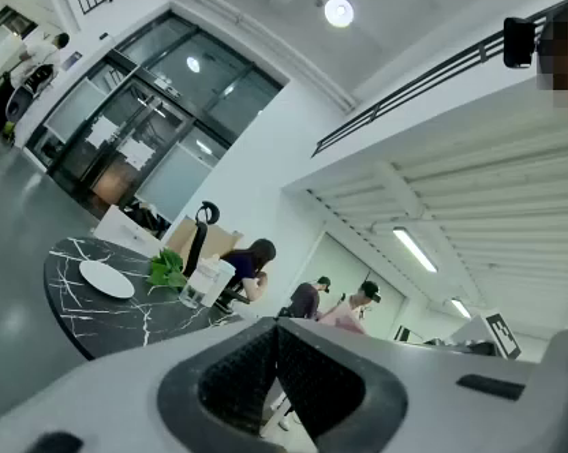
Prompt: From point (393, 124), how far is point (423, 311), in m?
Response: 5.71

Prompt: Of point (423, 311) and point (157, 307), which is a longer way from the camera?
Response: point (423, 311)

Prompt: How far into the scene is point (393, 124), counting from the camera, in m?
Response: 1.60

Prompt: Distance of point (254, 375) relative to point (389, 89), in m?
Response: 4.26

